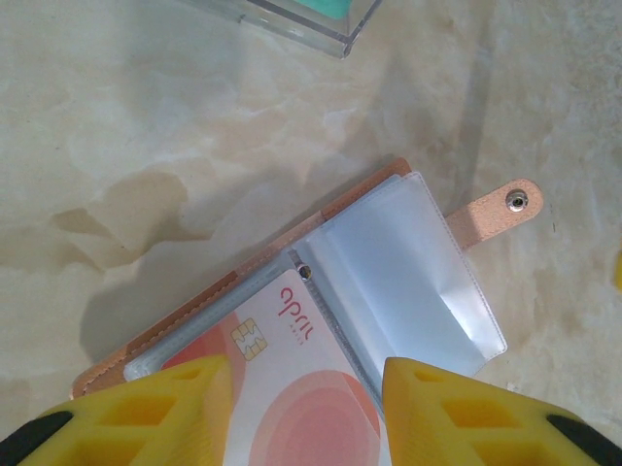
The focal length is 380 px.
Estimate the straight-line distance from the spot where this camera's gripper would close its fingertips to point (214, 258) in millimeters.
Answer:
57

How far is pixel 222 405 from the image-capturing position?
8.4 centimetres

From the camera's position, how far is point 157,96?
13.0 cm

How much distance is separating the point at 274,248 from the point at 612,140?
14.68 inches

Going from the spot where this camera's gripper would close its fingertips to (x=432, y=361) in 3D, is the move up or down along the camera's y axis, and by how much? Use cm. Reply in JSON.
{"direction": "down", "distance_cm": 2.0}

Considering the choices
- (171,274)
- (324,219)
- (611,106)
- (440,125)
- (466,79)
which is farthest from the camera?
(611,106)

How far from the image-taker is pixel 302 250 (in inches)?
5.86

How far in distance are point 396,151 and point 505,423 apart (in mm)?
145

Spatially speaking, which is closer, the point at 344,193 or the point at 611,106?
the point at 344,193

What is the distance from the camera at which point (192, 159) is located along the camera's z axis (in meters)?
0.134

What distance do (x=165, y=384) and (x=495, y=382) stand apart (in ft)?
0.624

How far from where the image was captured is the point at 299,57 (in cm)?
16.6

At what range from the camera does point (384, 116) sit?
189 mm

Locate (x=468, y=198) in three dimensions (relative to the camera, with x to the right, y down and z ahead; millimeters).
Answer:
(94, -21, 217)

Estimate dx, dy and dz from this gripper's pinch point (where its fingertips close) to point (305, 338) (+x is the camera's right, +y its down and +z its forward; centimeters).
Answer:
(0.0, 0.1, 3.8)

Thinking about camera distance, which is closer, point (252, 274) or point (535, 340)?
point (252, 274)

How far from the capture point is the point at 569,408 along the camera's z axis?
0.781 feet

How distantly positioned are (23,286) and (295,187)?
0.096 metres

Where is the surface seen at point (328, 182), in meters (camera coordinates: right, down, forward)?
(0.010, -0.023, 0.165)

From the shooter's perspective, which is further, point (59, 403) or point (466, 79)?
point (466, 79)

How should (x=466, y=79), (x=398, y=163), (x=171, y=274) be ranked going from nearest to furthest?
(x=171, y=274), (x=398, y=163), (x=466, y=79)

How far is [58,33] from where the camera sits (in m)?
0.117

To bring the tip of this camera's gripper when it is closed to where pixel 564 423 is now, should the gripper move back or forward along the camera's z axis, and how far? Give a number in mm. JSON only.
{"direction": "back", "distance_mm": 32}

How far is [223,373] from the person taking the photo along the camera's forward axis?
8.4cm

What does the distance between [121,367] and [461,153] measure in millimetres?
199

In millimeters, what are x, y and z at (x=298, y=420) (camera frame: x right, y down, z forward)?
(-2, 62, 128)

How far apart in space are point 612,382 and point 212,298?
30.7 cm
